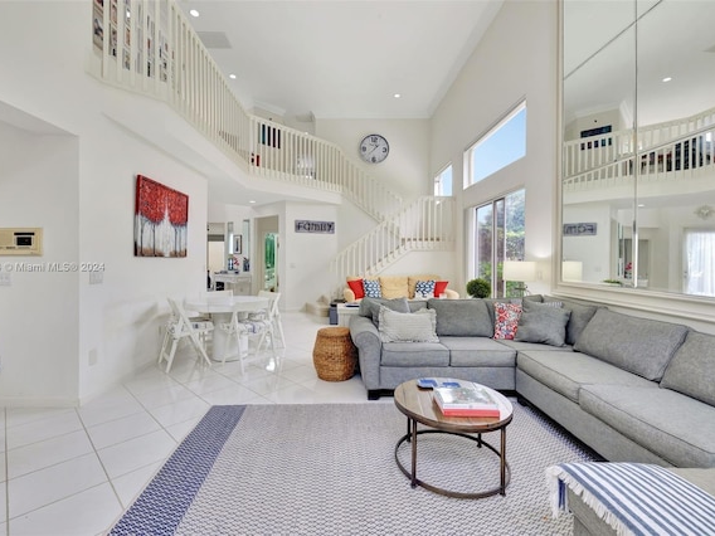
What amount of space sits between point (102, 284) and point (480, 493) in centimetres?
339

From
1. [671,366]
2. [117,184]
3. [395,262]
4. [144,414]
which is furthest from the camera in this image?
[395,262]

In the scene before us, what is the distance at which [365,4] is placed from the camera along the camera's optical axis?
4.88 metres

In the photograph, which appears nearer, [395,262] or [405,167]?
[395,262]

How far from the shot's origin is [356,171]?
7.96 meters

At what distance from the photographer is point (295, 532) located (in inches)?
57.8

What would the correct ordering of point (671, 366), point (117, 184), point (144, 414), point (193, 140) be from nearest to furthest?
point (671, 366) → point (144, 414) → point (117, 184) → point (193, 140)

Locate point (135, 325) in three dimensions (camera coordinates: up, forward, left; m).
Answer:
(-0.61, 3.39, 2.38)

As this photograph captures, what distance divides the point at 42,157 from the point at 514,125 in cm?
551

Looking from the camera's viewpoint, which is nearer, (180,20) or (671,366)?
(671,366)

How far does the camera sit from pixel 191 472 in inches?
73.1

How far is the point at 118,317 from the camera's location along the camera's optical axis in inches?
124

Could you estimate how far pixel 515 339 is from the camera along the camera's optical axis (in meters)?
3.22

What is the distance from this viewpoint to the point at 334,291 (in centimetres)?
727

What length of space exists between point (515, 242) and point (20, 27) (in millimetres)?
5502

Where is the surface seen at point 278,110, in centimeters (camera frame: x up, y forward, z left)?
(406, 828, 204)

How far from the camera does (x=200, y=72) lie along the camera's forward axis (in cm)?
396

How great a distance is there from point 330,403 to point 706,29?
12.4ft

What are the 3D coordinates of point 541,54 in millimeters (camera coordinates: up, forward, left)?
(2548, 3965, -2189)

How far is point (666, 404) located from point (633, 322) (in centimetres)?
86

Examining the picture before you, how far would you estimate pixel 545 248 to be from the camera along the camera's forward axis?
3.93 m

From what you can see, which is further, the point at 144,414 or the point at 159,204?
the point at 159,204

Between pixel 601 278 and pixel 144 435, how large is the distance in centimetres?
406
